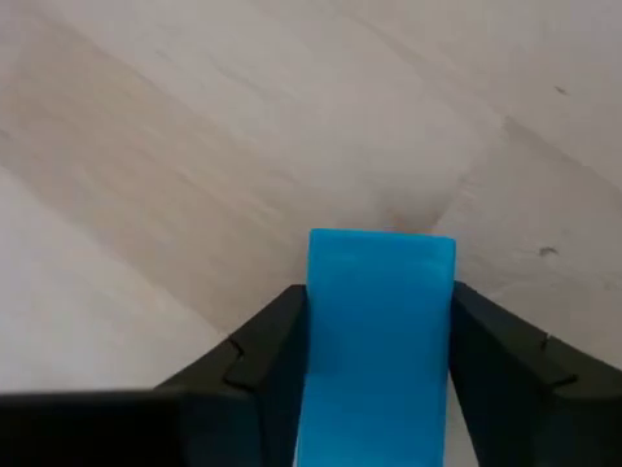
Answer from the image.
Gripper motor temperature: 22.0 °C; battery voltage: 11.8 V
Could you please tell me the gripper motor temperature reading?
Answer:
22.0 °C
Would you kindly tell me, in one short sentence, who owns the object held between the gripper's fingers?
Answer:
I'm afraid I can't tell who owns it from a photo.
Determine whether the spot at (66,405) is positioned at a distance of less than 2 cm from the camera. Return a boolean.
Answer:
False
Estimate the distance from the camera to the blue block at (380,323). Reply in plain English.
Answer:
9.6 cm from the camera.
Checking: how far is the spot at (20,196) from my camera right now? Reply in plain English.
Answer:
Depth: 13.3 cm.
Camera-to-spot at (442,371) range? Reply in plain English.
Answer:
The depth is 9.5 cm.
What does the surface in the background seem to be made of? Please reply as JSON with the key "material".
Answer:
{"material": "wood"}
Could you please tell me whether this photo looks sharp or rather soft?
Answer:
Rather soft and slightly blurry
